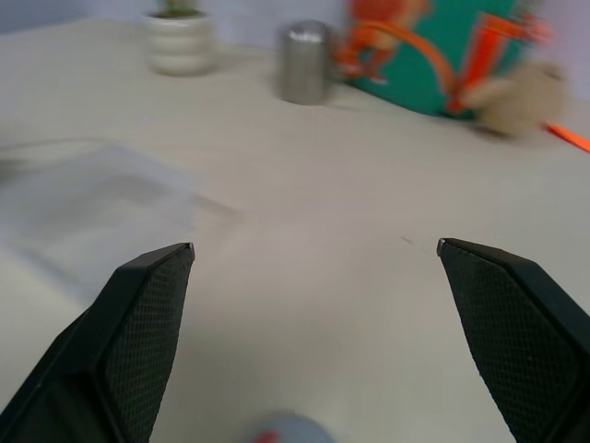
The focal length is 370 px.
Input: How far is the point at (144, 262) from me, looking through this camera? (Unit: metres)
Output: Close to 0.080 metres.
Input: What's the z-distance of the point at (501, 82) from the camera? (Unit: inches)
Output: It's 16.8 inches away.
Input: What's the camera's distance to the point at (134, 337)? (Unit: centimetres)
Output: It's roughly 6.5 centimetres from the lens.
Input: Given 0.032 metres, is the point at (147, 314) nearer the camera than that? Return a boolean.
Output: False
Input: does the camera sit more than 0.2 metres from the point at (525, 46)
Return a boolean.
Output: True
